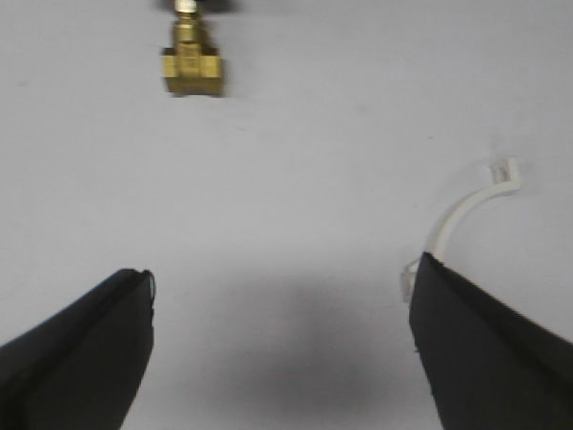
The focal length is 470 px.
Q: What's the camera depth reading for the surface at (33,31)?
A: 29.4 cm
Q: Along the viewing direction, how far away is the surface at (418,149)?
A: 30.0 cm
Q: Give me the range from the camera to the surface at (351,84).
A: 30.4 cm
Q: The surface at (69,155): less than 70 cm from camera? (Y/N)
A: Y
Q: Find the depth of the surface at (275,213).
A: 28.8 cm
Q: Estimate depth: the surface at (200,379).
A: 27.1 cm
